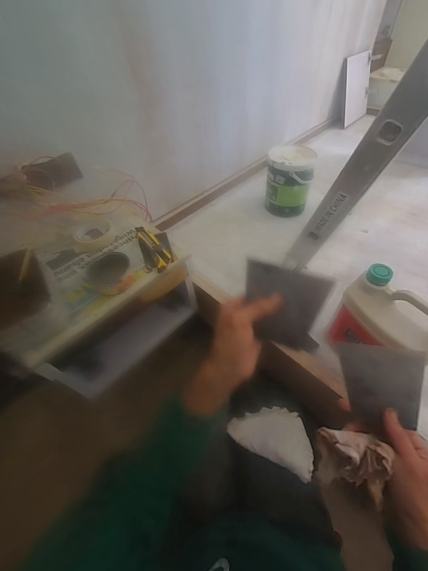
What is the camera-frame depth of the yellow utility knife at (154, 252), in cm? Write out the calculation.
Opposite edges: (144, 228), (158, 272)
Actual span parallel to the image plane ≈ 10.9 cm
Span in the image = √((158 - 144)² + (272 - 228)²) = 46 px
Focal length ≈ 240 px
Depth = focal length × actual span / span in the image = 240 × 10.9 / 46 = 56.9 cm
